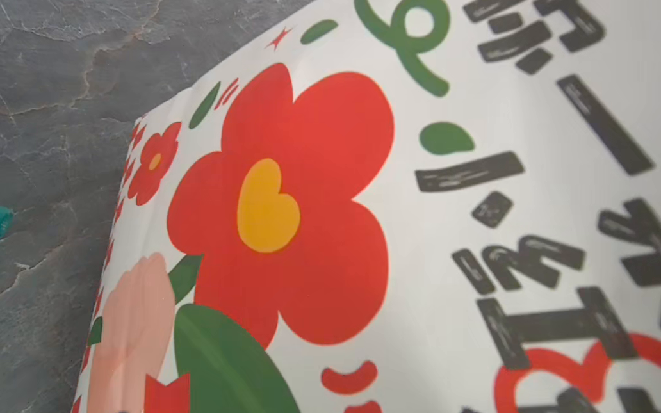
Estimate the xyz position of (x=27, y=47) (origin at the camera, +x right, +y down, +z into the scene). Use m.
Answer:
(-0.201, -0.099, 0.266)

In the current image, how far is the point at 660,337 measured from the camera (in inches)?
3.72

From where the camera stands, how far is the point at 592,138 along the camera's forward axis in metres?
0.103

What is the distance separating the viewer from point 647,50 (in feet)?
0.317

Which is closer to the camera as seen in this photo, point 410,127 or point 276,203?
point 410,127

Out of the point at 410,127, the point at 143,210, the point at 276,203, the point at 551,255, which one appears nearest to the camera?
the point at 551,255

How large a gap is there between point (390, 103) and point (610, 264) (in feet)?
0.229

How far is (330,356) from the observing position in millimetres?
127

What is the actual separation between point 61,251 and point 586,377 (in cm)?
25.8

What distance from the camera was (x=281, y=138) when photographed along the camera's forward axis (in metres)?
0.156

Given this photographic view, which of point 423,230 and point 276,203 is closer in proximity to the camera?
point 423,230

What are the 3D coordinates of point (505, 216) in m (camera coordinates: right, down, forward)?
(0.043, 0.002, 0.112)

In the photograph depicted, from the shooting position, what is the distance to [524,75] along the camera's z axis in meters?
0.113

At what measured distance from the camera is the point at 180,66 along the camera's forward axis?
1.083 ft

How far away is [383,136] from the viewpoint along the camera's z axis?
0.134m

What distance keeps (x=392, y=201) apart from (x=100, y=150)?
227 millimetres

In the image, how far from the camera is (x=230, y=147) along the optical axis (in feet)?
0.562

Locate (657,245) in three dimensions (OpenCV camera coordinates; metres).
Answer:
(0.068, 0.007, 0.096)

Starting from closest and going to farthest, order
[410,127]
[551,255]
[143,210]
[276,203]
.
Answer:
[551,255]
[410,127]
[276,203]
[143,210]

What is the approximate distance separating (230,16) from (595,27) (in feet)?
1.106

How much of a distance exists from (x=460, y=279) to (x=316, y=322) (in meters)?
0.044

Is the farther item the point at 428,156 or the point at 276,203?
the point at 276,203
